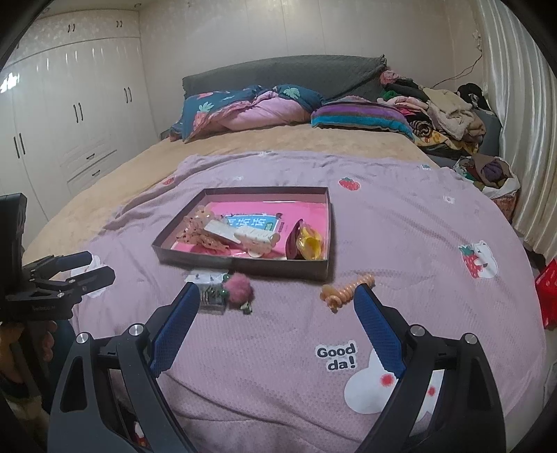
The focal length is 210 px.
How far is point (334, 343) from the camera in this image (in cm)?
21.7

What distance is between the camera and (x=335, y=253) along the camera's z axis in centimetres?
33.5

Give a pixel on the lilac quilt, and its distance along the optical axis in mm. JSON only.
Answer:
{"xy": [279, 348], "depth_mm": 222}

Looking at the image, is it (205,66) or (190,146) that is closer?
(190,146)

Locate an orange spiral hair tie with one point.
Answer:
[345, 291]

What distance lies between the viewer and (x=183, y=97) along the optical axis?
2.122m

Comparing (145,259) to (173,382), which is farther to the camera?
(145,259)

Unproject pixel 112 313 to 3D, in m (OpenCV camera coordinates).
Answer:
(-0.280, 0.145, 0.262)

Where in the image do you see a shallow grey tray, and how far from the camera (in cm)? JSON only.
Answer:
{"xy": [244, 266], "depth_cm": 30.6}

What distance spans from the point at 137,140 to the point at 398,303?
3023 mm

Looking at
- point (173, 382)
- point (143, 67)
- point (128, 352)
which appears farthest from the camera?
point (143, 67)

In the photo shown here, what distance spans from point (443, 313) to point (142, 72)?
3.470 meters

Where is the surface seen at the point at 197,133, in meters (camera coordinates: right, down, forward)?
(-0.569, -0.679, 1.346)

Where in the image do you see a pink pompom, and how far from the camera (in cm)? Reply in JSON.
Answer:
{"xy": [237, 291], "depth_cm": 26.4}

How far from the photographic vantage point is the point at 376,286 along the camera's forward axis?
268mm

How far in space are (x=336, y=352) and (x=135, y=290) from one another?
329mm

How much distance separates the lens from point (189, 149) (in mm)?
1111

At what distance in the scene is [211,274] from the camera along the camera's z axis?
30.8 cm

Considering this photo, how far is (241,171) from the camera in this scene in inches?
25.44

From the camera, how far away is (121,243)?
0.419m

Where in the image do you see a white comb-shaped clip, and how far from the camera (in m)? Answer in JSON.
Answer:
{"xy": [254, 235], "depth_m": 0.331}

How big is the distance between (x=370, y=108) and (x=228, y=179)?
39.20 inches
